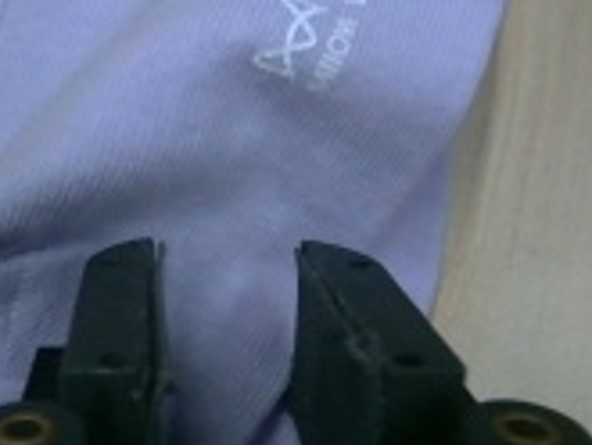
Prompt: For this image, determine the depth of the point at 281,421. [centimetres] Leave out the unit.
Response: 9.3

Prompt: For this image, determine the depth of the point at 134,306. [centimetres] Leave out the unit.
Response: 7.9

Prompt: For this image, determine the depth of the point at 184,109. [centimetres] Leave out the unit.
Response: 9.8

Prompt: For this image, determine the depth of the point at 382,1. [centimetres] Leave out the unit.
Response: 12.7

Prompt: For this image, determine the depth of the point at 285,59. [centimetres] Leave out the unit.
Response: 11.3

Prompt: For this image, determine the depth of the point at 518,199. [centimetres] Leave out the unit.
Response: 13.1

